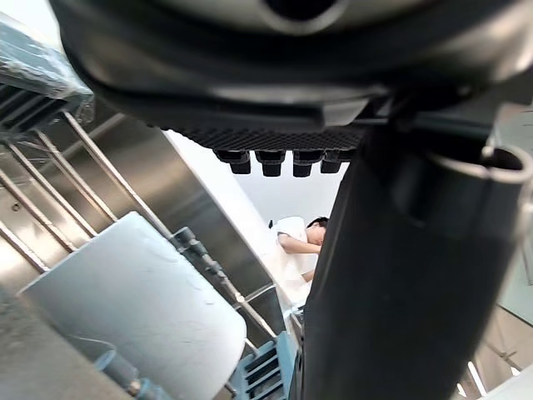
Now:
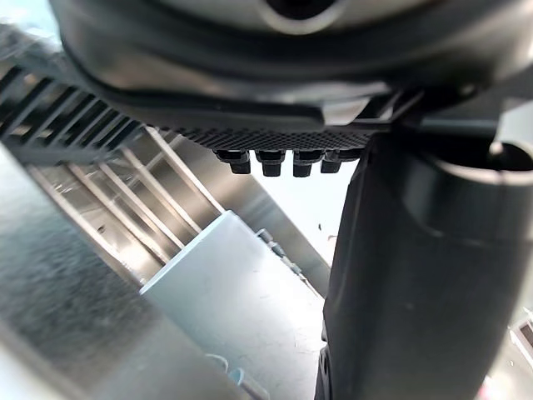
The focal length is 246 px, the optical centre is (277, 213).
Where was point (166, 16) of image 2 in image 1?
on the gripper
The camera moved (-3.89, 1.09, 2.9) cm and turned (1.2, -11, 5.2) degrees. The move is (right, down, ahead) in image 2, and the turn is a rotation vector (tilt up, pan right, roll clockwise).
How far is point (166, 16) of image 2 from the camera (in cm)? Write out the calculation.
Match in image 1: it moves with the camera, so can't triangulate
Depth by eye ≈ 3.6 cm
